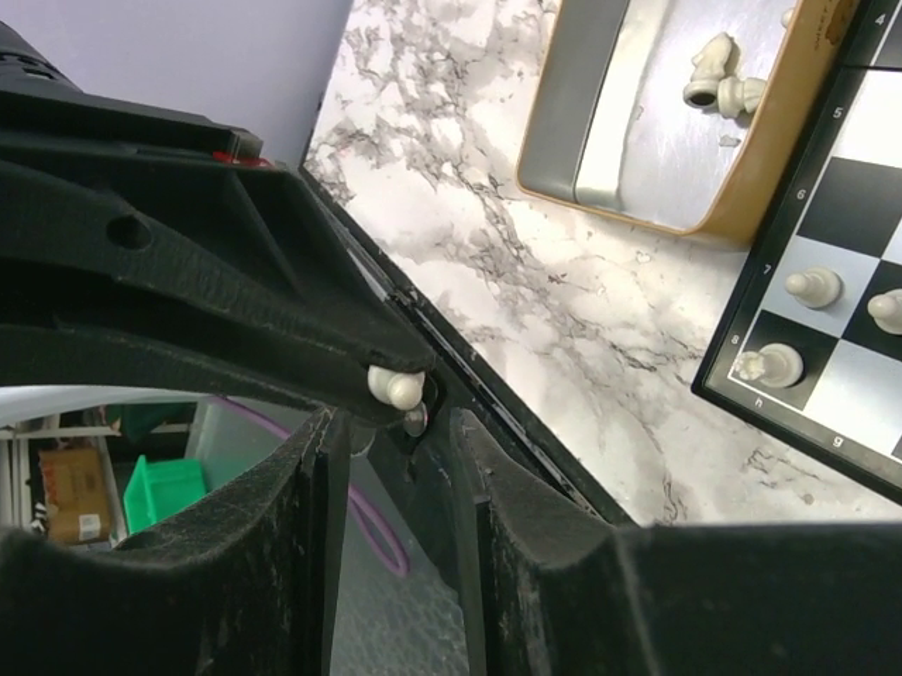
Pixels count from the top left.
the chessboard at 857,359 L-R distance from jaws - 16.7cm right
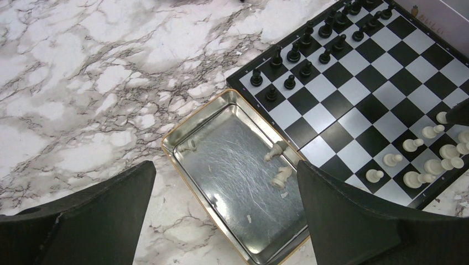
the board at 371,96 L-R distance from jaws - 18.9cm right
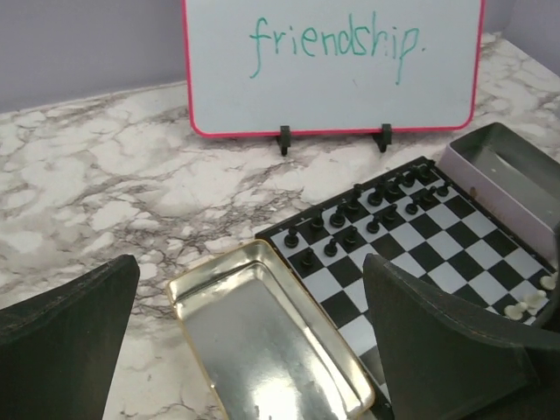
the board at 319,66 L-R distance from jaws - 8.3cm right
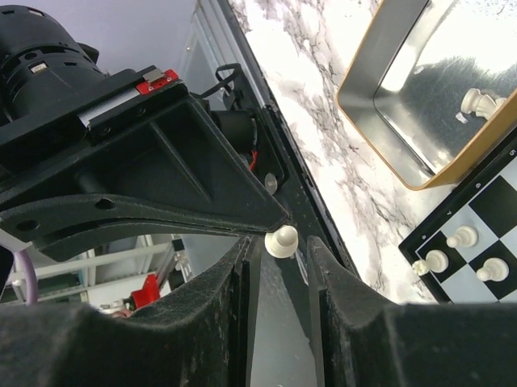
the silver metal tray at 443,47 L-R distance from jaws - 11.8cm right
